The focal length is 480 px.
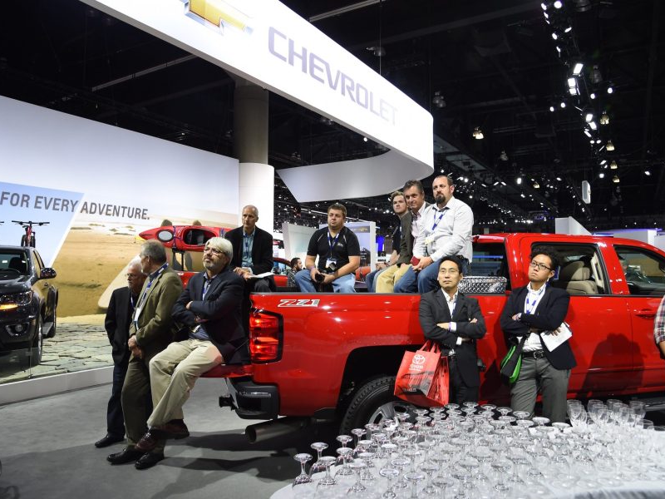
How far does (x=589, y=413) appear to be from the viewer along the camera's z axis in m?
2.15

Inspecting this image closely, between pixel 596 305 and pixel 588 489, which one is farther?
pixel 596 305

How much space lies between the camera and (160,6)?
3.84 m

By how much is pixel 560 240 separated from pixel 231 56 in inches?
131

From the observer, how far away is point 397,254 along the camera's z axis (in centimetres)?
493

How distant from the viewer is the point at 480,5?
26.8 feet

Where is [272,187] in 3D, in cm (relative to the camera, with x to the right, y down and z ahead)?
(-132, -135, 1059)

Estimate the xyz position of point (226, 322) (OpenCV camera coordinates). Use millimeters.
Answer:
(-782, 536, 3566)

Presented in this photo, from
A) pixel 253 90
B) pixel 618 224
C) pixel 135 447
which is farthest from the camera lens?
pixel 618 224

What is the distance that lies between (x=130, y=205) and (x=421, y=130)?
5.21 m

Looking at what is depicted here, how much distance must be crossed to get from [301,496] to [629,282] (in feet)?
13.4

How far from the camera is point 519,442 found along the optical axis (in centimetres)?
170

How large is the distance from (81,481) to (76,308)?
4.95m

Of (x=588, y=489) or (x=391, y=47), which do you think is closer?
(x=588, y=489)

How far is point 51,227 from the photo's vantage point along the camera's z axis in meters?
7.14

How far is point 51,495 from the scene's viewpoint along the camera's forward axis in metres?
3.12

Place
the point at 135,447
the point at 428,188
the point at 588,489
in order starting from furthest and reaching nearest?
the point at 428,188
the point at 135,447
the point at 588,489

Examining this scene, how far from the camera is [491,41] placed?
9.86 meters

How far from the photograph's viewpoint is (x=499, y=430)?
1.77 metres

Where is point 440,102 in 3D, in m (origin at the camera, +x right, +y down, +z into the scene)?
(2.79, -3.80, 12.56)

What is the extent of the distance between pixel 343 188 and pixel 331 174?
55cm

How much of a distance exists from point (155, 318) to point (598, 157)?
1778 centimetres

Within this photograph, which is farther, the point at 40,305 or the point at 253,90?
the point at 253,90
